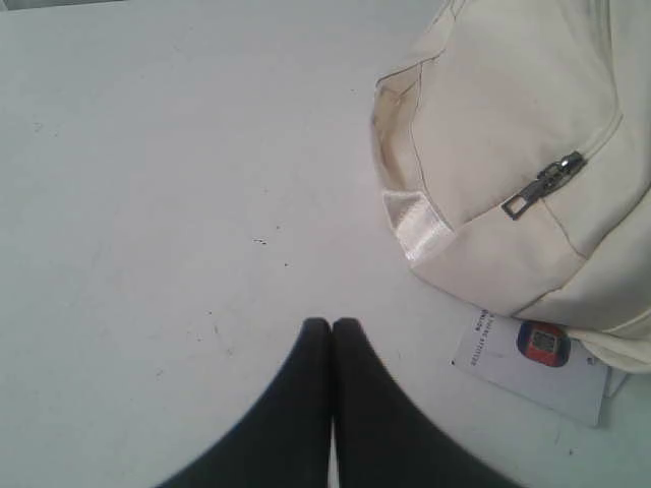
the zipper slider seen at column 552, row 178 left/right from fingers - 10.5 cm to the right
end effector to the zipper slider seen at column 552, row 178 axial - 12.6 cm
